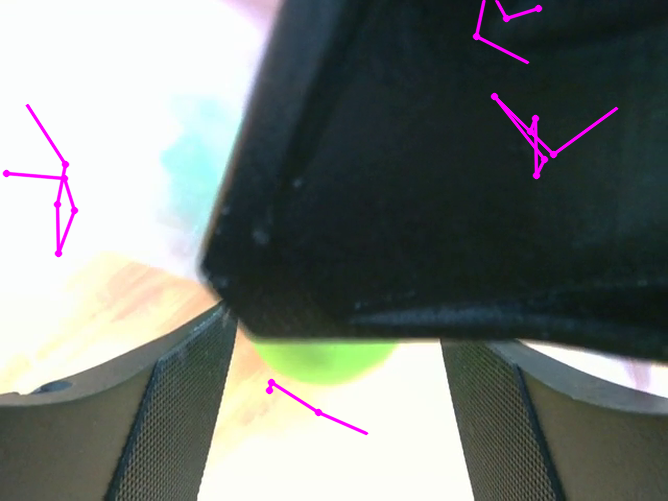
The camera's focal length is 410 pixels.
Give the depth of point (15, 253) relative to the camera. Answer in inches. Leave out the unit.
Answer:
8.5
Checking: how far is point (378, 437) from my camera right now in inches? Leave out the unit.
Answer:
9.6
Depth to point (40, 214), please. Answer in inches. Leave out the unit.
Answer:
8.9
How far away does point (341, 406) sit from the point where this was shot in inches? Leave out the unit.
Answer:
9.5
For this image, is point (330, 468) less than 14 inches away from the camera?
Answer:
Yes.
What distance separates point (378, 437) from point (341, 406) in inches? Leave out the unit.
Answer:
1.1
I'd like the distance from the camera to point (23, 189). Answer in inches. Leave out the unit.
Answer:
9.0
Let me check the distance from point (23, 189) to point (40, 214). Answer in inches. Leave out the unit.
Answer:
0.7
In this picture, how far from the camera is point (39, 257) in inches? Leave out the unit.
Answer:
8.6
